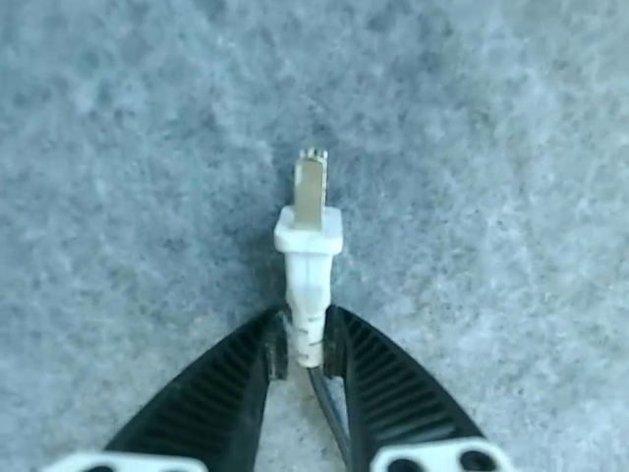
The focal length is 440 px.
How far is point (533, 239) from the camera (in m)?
0.126
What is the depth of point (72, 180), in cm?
10.5
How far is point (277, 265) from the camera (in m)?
0.118
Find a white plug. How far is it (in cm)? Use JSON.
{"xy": [309, 228], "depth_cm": 10.3}
